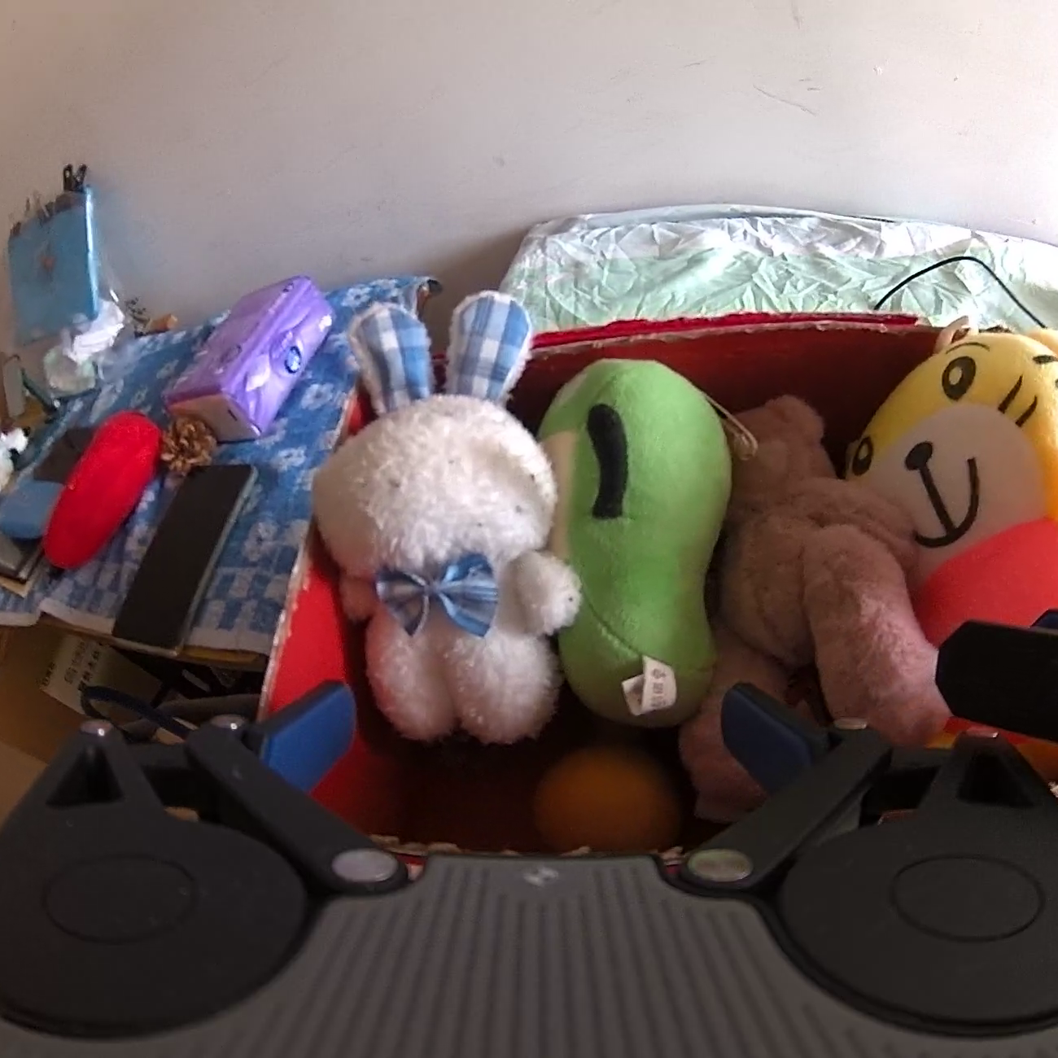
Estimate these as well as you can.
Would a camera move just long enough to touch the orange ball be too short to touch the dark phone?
yes
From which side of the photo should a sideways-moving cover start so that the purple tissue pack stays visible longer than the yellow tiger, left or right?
right
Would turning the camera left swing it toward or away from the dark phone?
toward
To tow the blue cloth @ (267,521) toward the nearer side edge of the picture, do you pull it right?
no
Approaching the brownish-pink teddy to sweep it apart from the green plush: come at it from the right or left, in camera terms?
left
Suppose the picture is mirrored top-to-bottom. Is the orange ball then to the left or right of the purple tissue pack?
right
